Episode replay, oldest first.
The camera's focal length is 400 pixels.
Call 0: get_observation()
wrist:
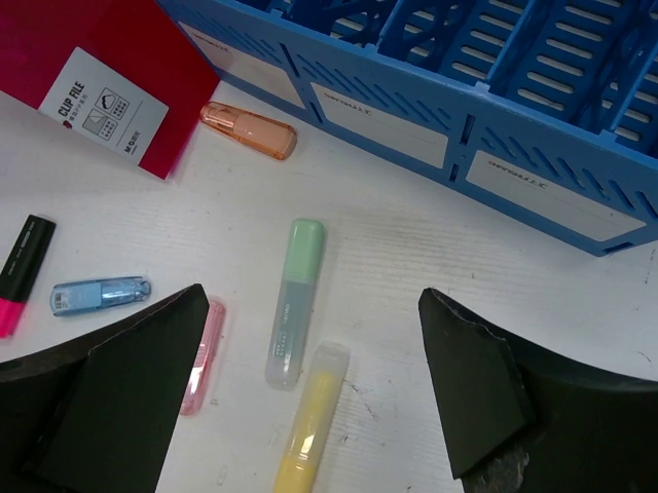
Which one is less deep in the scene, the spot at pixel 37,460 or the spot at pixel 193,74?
the spot at pixel 37,460
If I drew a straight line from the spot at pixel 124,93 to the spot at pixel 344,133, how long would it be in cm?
16.8 cm
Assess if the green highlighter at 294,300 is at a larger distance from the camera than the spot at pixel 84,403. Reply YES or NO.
YES
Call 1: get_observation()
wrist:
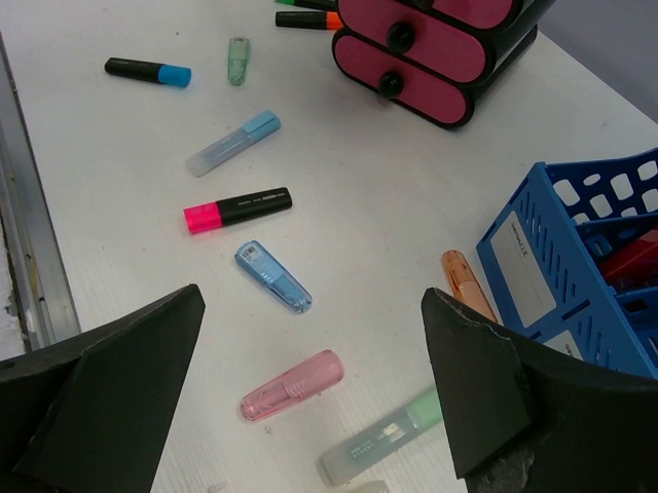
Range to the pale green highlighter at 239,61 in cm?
50.9 cm
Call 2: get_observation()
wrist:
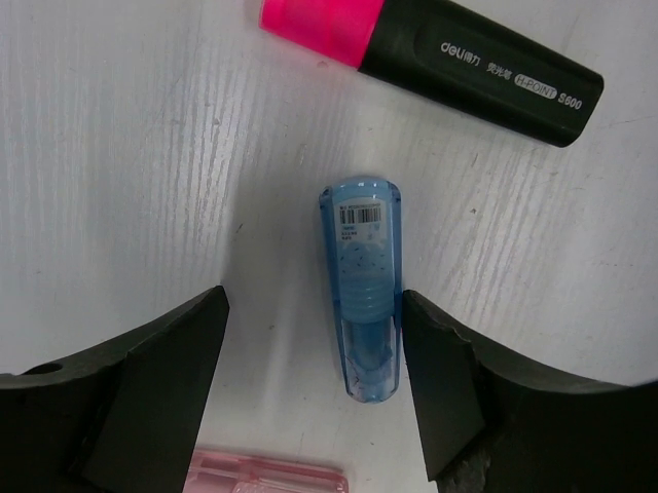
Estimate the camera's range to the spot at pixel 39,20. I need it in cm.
12.6 cm
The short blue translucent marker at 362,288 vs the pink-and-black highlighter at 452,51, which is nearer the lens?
the pink-and-black highlighter
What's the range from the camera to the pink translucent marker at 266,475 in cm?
16.6 cm
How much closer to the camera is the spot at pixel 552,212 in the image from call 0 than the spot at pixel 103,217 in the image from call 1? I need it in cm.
16.6 cm
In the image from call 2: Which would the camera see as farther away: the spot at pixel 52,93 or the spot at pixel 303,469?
the spot at pixel 303,469
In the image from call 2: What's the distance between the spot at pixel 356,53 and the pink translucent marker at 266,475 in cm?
16.2 cm
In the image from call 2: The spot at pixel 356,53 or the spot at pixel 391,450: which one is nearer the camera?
the spot at pixel 356,53
